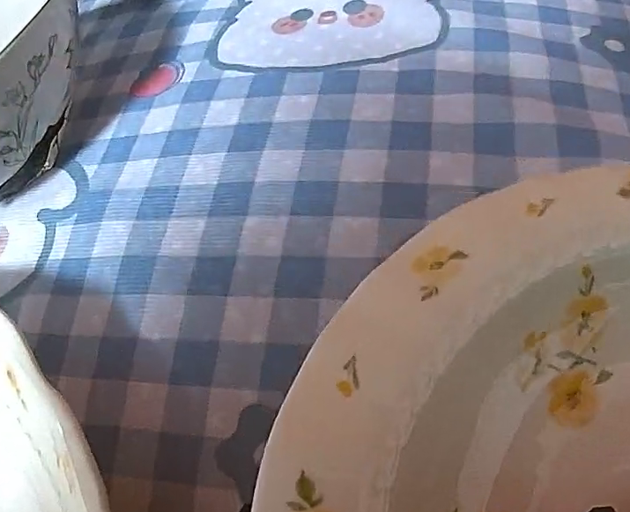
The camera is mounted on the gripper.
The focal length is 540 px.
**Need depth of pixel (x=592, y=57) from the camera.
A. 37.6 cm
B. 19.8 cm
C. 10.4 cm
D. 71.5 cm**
B

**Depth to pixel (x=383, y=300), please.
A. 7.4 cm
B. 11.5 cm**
B

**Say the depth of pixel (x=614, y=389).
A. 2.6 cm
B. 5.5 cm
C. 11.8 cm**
C

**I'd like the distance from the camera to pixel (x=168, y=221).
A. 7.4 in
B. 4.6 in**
A

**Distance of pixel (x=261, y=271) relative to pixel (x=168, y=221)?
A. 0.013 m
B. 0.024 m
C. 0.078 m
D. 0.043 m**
D

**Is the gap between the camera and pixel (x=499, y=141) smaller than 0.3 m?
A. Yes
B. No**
A

